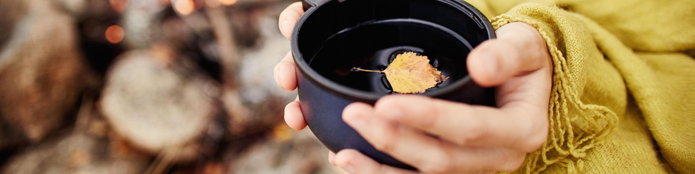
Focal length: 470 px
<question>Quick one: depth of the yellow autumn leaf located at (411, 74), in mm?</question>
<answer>about 226 mm</answer>
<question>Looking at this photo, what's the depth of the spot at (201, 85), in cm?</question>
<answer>about 43.2 cm</answer>
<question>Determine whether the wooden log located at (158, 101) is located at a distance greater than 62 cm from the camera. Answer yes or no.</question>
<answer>no</answer>
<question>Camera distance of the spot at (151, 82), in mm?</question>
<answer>about 419 mm</answer>
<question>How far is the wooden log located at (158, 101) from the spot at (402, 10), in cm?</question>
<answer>about 26.7 cm</answer>
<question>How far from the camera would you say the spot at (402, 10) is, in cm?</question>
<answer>about 24.3 cm</answer>
